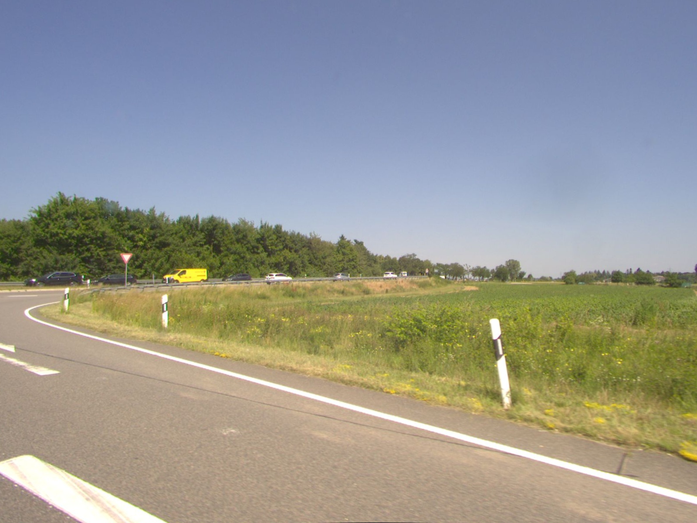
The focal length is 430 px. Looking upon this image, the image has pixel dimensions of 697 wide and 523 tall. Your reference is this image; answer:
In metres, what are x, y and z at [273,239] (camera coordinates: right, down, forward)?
(-12.97, -3.77, 75.86)

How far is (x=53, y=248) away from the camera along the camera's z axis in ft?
165

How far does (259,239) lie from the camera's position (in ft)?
247

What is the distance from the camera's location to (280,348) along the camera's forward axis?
32.7 ft

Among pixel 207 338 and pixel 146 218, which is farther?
pixel 146 218

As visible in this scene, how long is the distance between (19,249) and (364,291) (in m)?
43.0

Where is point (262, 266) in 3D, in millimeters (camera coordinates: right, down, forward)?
(-14230, 875, 72472)

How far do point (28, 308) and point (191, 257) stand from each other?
42766mm

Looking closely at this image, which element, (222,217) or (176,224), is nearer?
(176,224)

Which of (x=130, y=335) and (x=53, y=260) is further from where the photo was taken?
(x=53, y=260)

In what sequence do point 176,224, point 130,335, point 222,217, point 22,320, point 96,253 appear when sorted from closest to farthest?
point 130,335 → point 22,320 → point 96,253 → point 176,224 → point 222,217

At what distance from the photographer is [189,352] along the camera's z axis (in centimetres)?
868

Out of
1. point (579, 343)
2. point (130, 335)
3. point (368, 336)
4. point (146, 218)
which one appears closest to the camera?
point (579, 343)

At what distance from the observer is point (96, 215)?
53.4m

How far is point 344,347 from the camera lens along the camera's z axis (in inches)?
392

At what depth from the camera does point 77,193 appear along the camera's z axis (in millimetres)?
53288

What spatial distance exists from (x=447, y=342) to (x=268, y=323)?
5.52 meters

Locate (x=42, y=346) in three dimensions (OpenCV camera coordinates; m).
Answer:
(-6.39, 1.71, 9.36)

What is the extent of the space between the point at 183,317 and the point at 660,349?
14.6 meters

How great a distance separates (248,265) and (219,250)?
5.06m

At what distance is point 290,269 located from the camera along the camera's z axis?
3102 inches

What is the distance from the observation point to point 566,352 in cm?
869

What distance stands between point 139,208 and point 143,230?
12.6 ft
